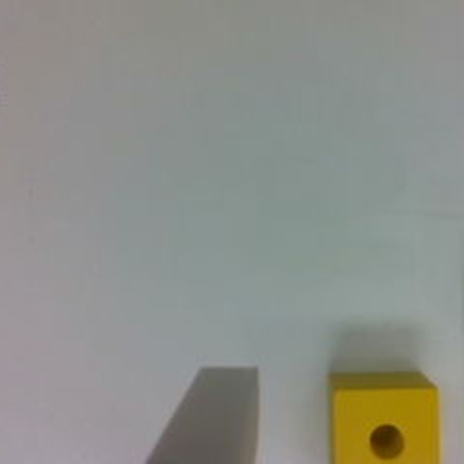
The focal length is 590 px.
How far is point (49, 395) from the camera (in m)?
0.293
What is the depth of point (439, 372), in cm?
29.5
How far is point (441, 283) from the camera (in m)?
0.293
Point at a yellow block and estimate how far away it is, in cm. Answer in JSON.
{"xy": [383, 412], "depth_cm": 26.3}
